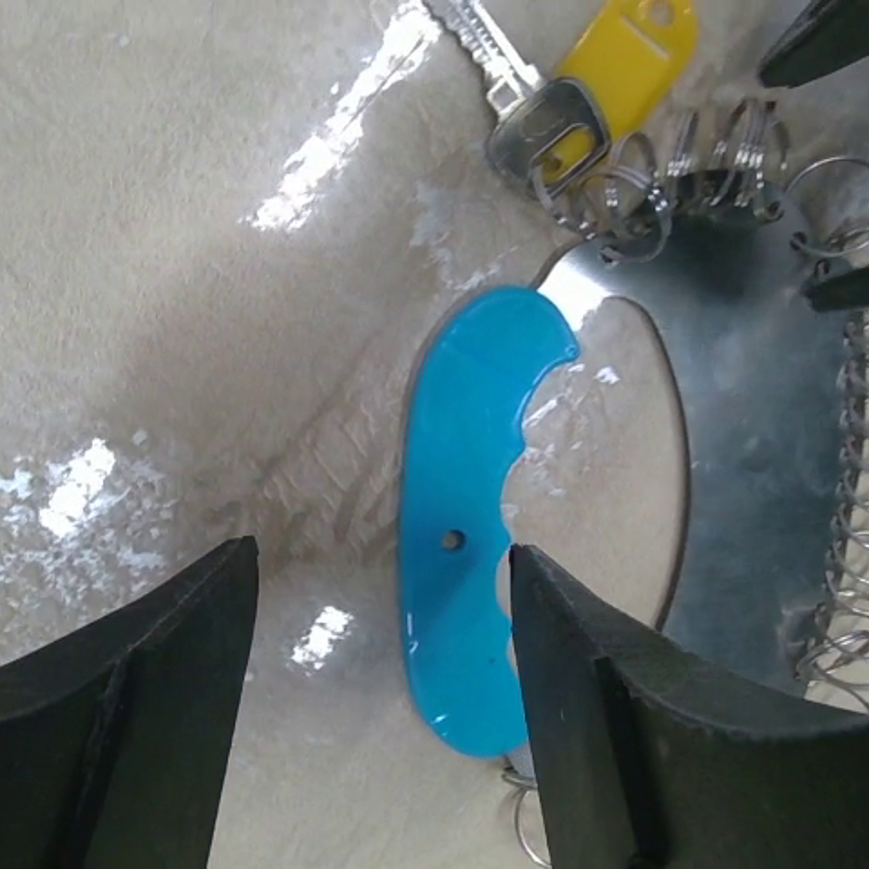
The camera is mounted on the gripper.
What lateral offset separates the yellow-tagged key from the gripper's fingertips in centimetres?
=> right by 5.4
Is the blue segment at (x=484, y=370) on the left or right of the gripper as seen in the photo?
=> right
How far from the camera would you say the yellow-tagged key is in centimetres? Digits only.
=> 15.1
